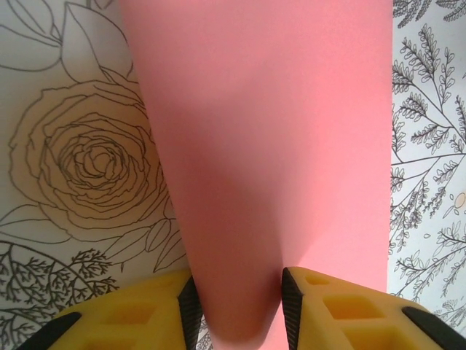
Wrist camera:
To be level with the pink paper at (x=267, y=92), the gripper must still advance 1.6 cm.
